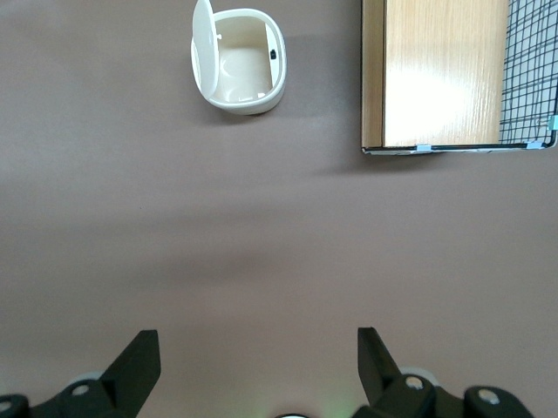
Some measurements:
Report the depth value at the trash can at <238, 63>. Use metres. It's 0.590 m away.
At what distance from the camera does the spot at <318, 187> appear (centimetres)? That's 62.8 cm.
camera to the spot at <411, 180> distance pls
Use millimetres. It's roughly 620 mm from the lens.
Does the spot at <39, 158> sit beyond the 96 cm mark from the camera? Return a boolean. false
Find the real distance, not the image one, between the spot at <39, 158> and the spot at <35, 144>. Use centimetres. Somewhere around 2.8 cm.
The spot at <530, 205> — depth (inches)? 24.4 in, roughly.
